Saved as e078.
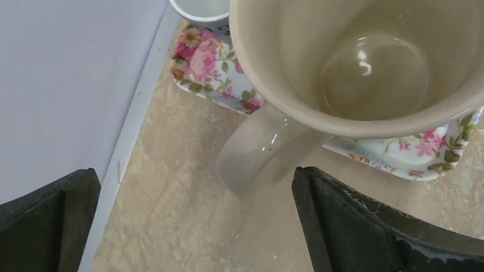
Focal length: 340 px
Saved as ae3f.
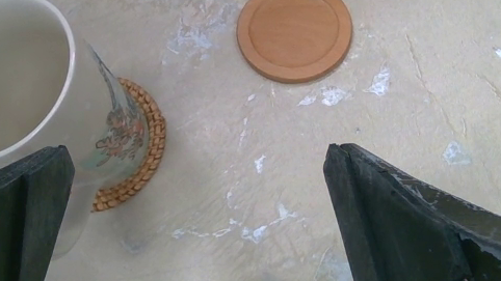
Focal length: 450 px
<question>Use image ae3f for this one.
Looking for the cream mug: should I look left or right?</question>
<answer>Left.</answer>
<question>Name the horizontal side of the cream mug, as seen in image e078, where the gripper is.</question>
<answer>Left.</answer>
